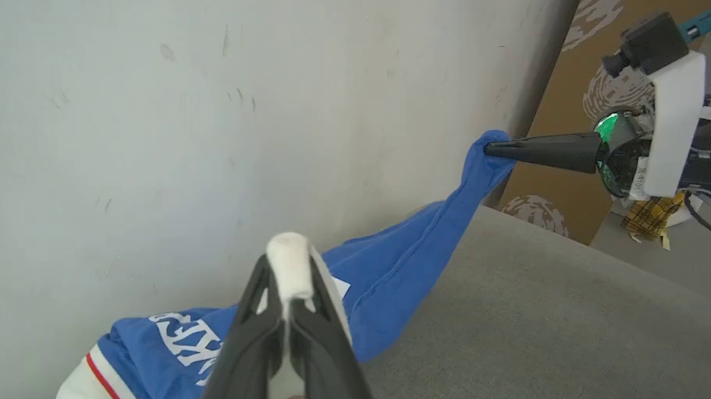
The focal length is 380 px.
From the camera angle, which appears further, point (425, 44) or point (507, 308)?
point (425, 44)

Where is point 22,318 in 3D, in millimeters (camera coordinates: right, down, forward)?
(-322, 114, 315)

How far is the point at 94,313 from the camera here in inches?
14.74

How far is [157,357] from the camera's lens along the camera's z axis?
0.29 m

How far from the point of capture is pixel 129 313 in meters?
0.41

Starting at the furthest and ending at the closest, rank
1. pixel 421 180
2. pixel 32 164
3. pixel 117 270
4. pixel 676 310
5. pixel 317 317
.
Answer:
pixel 421 180 → pixel 676 310 → pixel 117 270 → pixel 32 164 → pixel 317 317

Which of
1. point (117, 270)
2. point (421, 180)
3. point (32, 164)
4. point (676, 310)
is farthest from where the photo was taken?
point (421, 180)

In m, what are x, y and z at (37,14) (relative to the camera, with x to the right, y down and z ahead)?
(-0.230, -0.138, 0.254)

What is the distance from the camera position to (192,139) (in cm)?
39.2

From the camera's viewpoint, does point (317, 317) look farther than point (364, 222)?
No

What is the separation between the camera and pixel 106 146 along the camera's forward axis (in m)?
0.33

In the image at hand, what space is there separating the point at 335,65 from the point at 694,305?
1.780 feet

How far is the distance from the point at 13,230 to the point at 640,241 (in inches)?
66.58

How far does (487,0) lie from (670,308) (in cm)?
55.5

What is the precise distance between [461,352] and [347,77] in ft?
1.22

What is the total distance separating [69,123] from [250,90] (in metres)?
0.19

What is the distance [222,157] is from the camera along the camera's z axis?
430mm

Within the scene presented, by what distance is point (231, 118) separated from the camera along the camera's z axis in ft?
1.38

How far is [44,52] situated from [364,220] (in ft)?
1.77

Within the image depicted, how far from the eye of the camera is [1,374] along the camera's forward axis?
12.40 inches

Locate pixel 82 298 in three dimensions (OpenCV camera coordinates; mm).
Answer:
(-287, 104, 357)

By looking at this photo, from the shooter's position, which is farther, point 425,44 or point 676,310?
point 425,44

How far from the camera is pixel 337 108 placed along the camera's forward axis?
547mm
